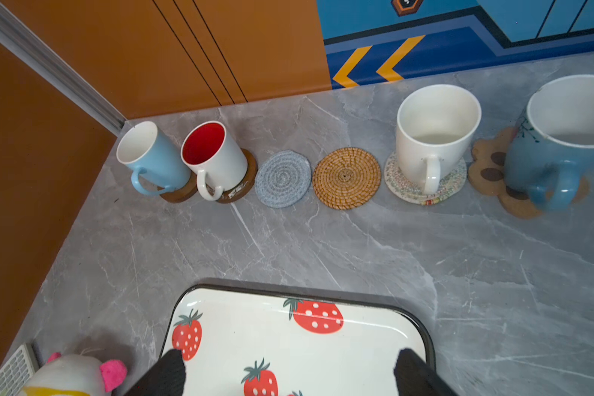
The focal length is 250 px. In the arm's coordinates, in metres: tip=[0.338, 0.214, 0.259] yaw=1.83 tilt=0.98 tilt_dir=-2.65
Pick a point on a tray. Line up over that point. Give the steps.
Tray: at (320, 388)
Spot straight below the gripper: (356, 358)
Offset right in the image ≈ -0.045 m
Offset up in the image ≈ -0.029 m
Image right, in the arm's axes = (cos(yaw), sin(yaw)) = (cos(1.83), sin(1.83)) = (-0.256, 0.967)
Image up, in the arm's axes = (-sin(yaw), cos(yaw)) = (-0.967, -0.256)
Move = offset right * image right + offset up * image up = -0.045 * (-0.256, 0.967) + (-0.029) * (-0.967, -0.256) = (0.040, -0.036) m
Goal = tip + move = (0.338, 0.214) + (0.040, -0.036) = (0.378, 0.178) m
Length of the move = sqrt(0.040^2 + (-0.036)^2) = 0.054 m
Lined up already (within 0.02 m)? 0.054 >= 0.02, so no
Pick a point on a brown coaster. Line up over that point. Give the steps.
Brown coaster: at (348, 174)
Spot straight below the gripper: (356, 358)
Offset right in the image ≈ 0.016 m, ignoring height (the point only appears left of the landing spot because of the viewpoint)
Offset up in the image ≈ 0.245 m
Image right, in the arm's axes = (cos(yaw), sin(yaw)) = (cos(1.83), sin(1.83)) = (-0.256, 0.967)
Image up, in the arm's axes = (-sin(yaw), cos(yaw)) = (-0.967, -0.256)
Move = offset right * image right + offset up * image up = 0.016 * (-0.256, 0.967) + 0.245 * (-0.967, -0.256) = (-0.241, -0.047) m
Goal = tip + move = (0.338, 0.214) + (-0.241, -0.047) = (0.097, 0.167) m
Length of the move = sqrt((-0.241)^2 + (-0.047)^2) = 0.246 m
Lined up already (within 0.02 m)? 0.246 >= 0.02, so no
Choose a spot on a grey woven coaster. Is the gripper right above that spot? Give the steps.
Grey woven coaster: at (283, 180)
Spot straight below the gripper: (356, 358)
Offset right in the image ≈ -0.094 m
Offset up in the image ≈ 0.256 m
Image right, in the arm's axes = (cos(yaw), sin(yaw)) = (cos(1.83), sin(1.83)) = (-0.256, 0.967)
Image up, in the arm's axes = (-sin(yaw), cos(yaw)) = (-0.967, -0.256)
Move = offset right * image right + offset up * image up = -0.094 * (-0.256, 0.967) + 0.256 * (-0.967, -0.256) = (-0.223, -0.156) m
Goal = tip + move = (0.338, 0.214) + (-0.223, -0.156) = (0.115, 0.058) m
Length of the move = sqrt((-0.223)^2 + (-0.156)^2) = 0.272 m
Lined up (within 0.02 m)? 0.272 >= 0.02, so no
